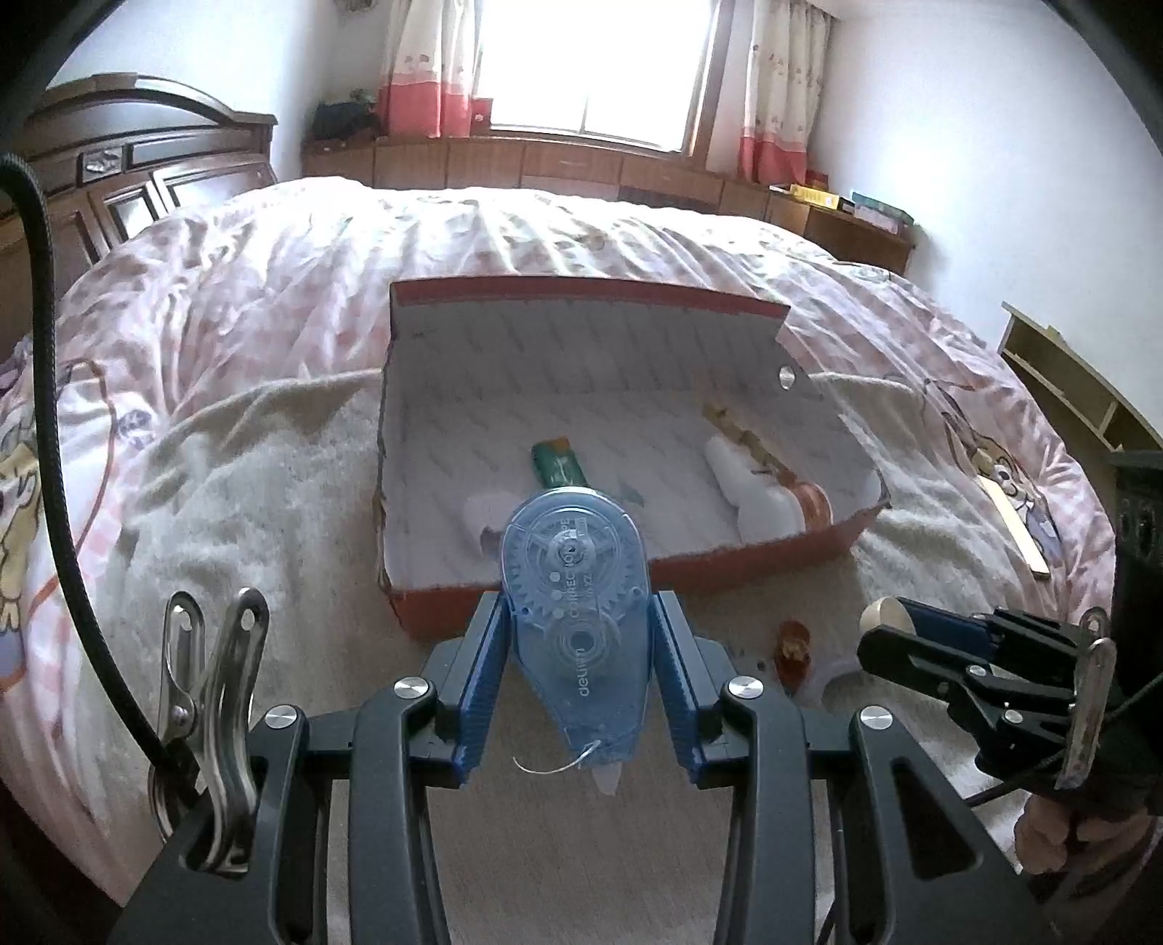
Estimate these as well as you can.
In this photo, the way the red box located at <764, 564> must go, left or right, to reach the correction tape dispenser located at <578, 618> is left.
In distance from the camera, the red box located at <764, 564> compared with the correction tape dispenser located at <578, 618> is farther.
